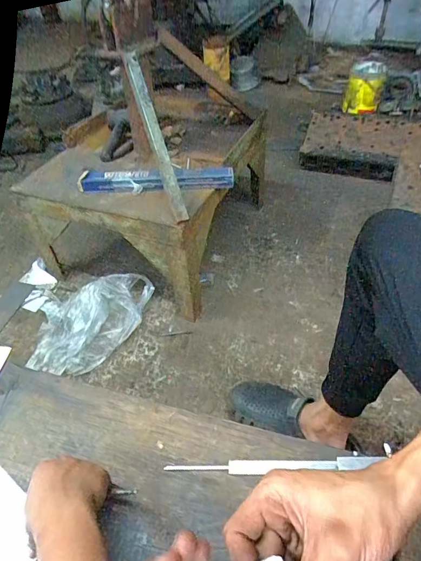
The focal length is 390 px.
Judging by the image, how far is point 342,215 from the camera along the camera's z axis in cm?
132.5

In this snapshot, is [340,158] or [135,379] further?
[340,158]

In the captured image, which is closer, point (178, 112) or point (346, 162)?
point (178, 112)

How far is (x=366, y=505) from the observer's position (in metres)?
0.243

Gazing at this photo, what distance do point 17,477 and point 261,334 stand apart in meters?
0.632

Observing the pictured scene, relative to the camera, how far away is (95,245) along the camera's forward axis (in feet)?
4.032

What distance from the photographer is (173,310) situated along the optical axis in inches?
43.14

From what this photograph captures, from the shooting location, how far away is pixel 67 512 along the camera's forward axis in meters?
0.362

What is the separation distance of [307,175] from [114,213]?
0.905 m

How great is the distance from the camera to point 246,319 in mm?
1031

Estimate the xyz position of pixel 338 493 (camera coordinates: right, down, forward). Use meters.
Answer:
(0.082, 0.136, 0.251)

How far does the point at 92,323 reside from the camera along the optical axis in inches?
39.87

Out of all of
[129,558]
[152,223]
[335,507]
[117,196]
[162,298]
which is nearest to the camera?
[335,507]

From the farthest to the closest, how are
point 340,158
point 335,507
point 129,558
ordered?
point 340,158, point 129,558, point 335,507

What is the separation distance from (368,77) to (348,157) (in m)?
0.625

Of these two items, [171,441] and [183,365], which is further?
[183,365]

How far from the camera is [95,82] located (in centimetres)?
186.2

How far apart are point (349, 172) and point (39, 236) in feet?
3.693

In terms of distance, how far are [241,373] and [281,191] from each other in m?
0.787

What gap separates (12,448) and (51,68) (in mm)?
1980

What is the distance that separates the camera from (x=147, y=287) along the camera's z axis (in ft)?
3.648

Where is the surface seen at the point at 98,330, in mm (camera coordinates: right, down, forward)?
(-290, 129, 1014)

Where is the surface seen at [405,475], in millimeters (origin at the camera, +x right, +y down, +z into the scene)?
(129, 130, 260)
